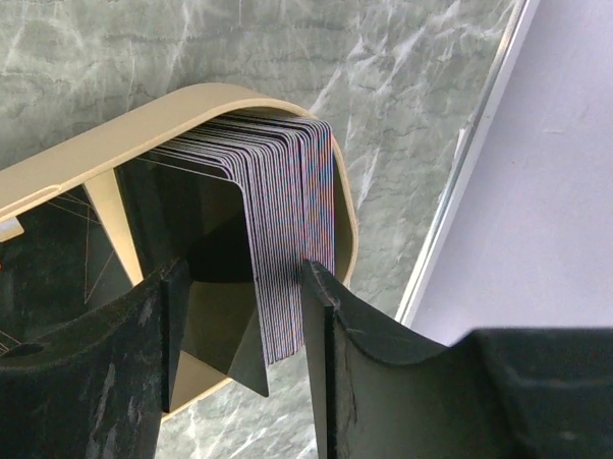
1. From the wrist camera view, how far is the tan tray at 77,163 from the fingertips? Use millimetres. A rough figure will do. Return JSON.
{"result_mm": 62}
